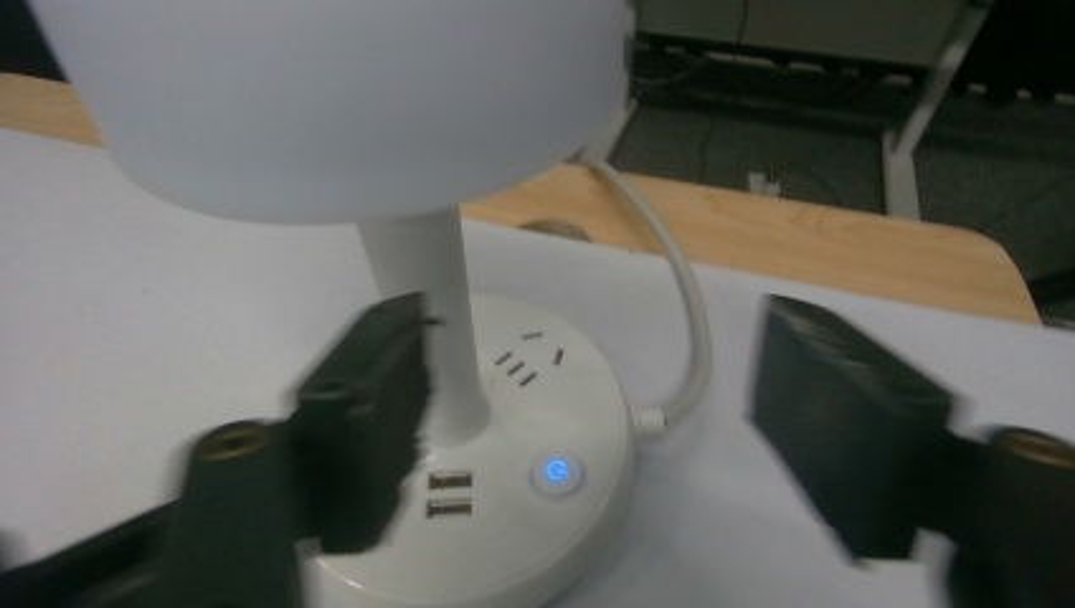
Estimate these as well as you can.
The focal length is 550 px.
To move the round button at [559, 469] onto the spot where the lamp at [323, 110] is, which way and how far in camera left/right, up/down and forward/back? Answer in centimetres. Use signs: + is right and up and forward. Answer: (-3.2, 7.3, -10.2)
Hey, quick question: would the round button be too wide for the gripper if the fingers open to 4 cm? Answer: no
